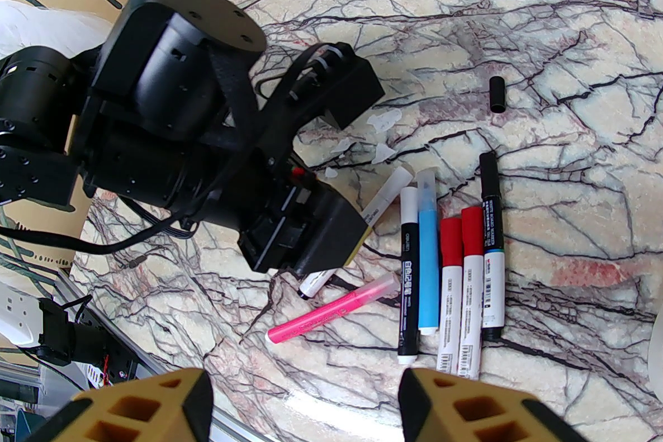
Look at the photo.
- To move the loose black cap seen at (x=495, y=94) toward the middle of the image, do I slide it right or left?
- left
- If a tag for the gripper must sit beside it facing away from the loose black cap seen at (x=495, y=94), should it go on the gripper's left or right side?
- left
